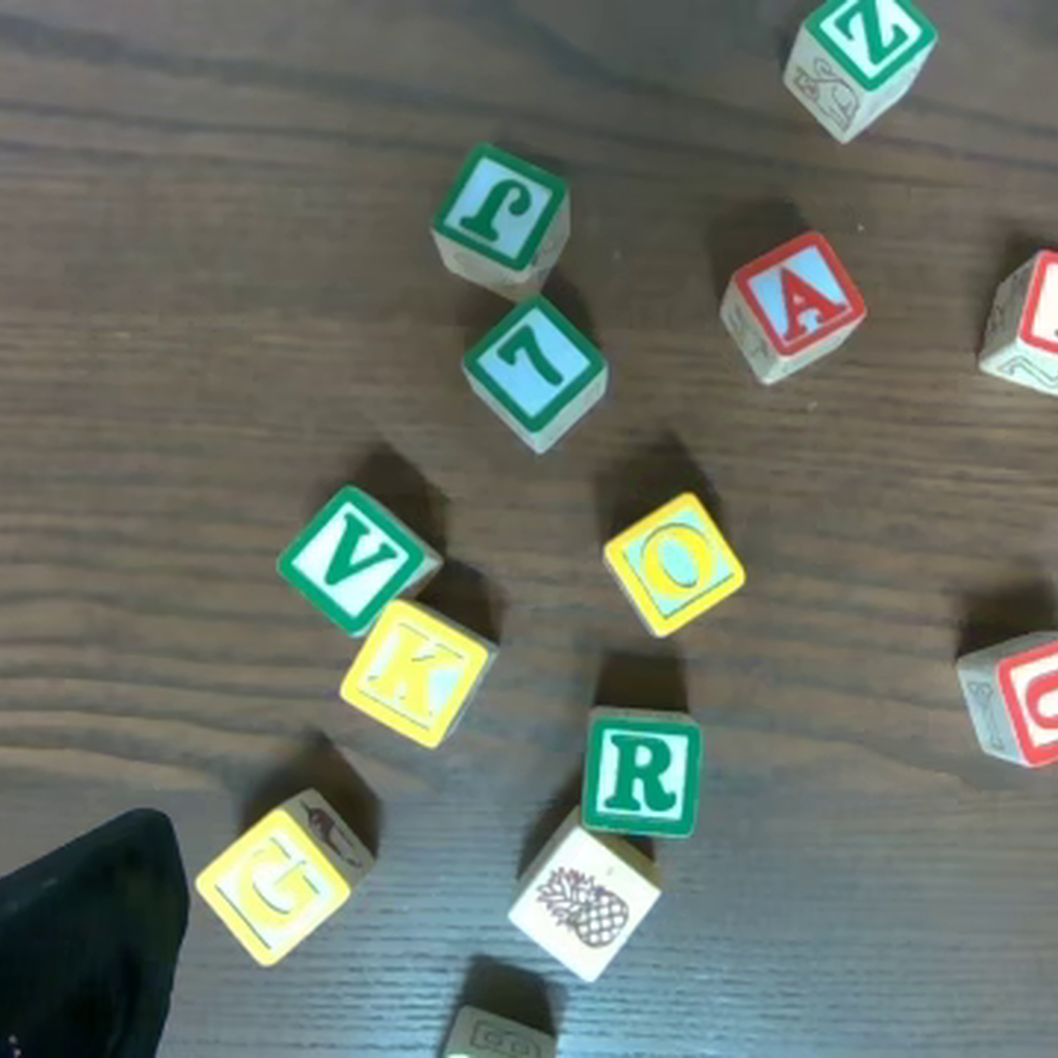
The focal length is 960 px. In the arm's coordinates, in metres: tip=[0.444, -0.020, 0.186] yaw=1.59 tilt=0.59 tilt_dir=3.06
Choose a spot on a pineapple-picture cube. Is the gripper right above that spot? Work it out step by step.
Pineapple-picture cube: at (592, 883)
Where the gripper would land: (592, 736)
Gap right in the image ~ 0.000 m
Gap up in the image ~ -0.038 m
Image right, in the arm's axes = (cos(yaw), sin(yaw)) = (cos(1.59), sin(1.59)) = (-0.019, 1.000)
Image up, in the arm's axes = (-sin(yaw), cos(yaw)) = (-1.000, -0.019)
Move = gap right * image right + gap up * image up = 0.000 * (-0.019, 1.000) + (-0.038) * (-1.000, -0.019) = (0.038, 0.001) m
Target = tip + move = (0.444, -0.020) + (0.038, 0.001) = (0.482, -0.019) m
Distance to move = sqrt(0.038**2 + 0.001**2) = 0.038 m
Lined up (within 0.02 m)? 0.038 >= 0.02, so no
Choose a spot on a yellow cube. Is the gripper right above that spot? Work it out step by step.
Yellow cube: at (671, 559)
Where the gripper would land: (592, 736)
Gap right in the image ~ 0.021 m
Gap up in the image ~ 0.047 m
Image right, in the arm's axes = (cos(yaw), sin(yaw)) = (cos(1.59), sin(1.59)) = (-0.019, 1.000)
Image up, in the arm's axes = (-sin(yaw), cos(yaw)) = (-1.000, -0.019)
Move = gap right * image right + gap up * image up = 0.021 * (-0.019, 1.000) + 0.047 * (-1.000, -0.019) = (-0.047, 0.020) m
Target = tip + move = (0.444, -0.020) + (-0.047, 0.020) = (0.397, 0.000) m
Distance to move = sqrt((-0.047)**2 + 0.020**2) = 0.051 m
Lined up (within 0.02 m)? 0.051 >= 0.02, so no
